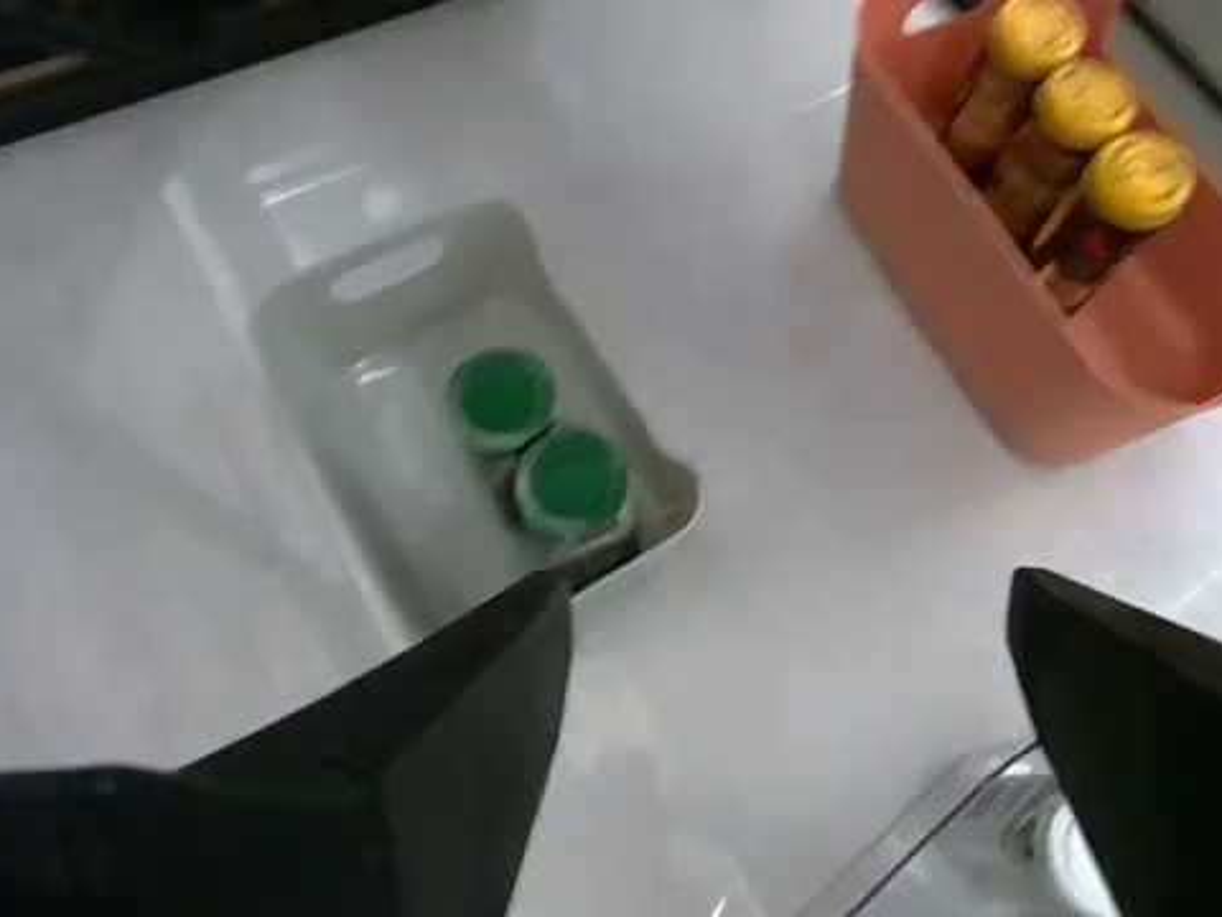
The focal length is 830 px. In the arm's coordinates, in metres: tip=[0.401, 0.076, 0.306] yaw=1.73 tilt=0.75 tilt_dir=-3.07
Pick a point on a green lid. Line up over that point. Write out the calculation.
Green lid: pixel (500, 383)
Where the gripper would land: (683, 744)
Error right in the picture ≈ -0.084 m
Error up in the picture ≈ 0.136 m
Picture right, in the arm's axes = (cos(yaw), sin(yaw)) = (cos(1.73), sin(1.73)) = (-0.159, 0.987)
Picture up, in the arm's axes = (-sin(yaw), cos(yaw)) = (-0.987, -0.159)
Move = error right × picture right + error up × picture up = -0.084 × (-0.159, 0.987) + 0.136 × (-0.987, -0.159) = (-0.121, -0.105) m
Target = tip + move = (0.401, 0.076) + (-0.121, -0.105) = (0.280, -0.029) m
Length of the move = √((-0.121)² + (-0.105)²) = 0.160 m
Lined up before the move (within 0.02 m)? 0.160 ≥ 0.02, so no
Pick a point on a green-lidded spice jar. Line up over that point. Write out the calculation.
Green-lidded spice jar: pixel (574, 505)
Where the gripper would land: (683, 744)
Error right in the picture ≈ -0.049 m
Error up in the picture ≈ 0.083 m
Picture right, in the arm's axes = (cos(yaw), sin(yaw)) = (cos(1.73), sin(1.73)) = (-0.159, 0.987)
Picture up, in the arm's axes = (-sin(yaw), cos(yaw)) = (-0.987, -0.159)
Move = error right × picture right + error up × picture up = -0.049 × (-0.159, 0.987) + 0.083 × (-0.987, -0.159) = (-0.074, -0.062) m
Target = tip + move = (0.401, 0.076) + (-0.074, -0.062) = (0.327, 0.014) m
Length of the move = √((-0.074)² + (-0.062)²) = 0.097 m
Lined up before the move (within 0.02 m)? 0.097 ≥ 0.02, so no
